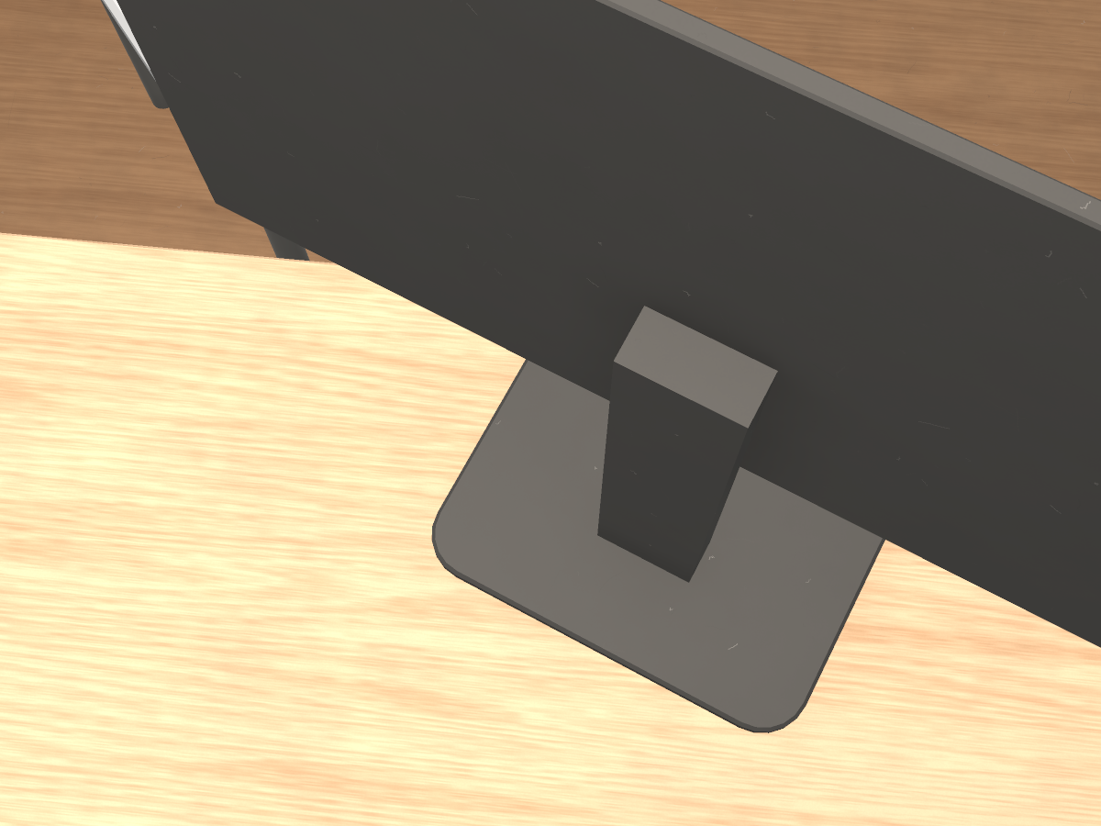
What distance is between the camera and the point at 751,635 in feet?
2.613

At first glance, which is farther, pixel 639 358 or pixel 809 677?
pixel 809 677

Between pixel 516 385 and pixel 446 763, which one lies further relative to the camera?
pixel 516 385

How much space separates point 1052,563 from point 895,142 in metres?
0.265

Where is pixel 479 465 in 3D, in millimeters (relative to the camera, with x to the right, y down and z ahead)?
(-39, 29, 827)

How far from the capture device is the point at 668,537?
743 mm

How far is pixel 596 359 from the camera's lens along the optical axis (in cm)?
64.8

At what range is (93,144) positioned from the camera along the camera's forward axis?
176.3 cm

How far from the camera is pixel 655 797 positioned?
2.561ft

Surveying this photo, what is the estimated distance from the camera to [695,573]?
31.77 inches

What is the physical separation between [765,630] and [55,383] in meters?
0.418

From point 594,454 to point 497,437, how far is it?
0.054 metres

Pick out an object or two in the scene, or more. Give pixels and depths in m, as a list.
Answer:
- monitor (731, 290): 0.518 m

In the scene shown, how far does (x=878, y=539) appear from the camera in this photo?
0.812 meters

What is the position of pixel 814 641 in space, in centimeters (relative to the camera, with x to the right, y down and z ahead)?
(13.8, 12.0, 79.5)

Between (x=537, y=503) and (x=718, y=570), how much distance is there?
10.4cm

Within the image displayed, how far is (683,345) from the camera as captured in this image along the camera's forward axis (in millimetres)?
559

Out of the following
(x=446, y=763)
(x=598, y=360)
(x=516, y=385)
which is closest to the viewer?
(x=598, y=360)
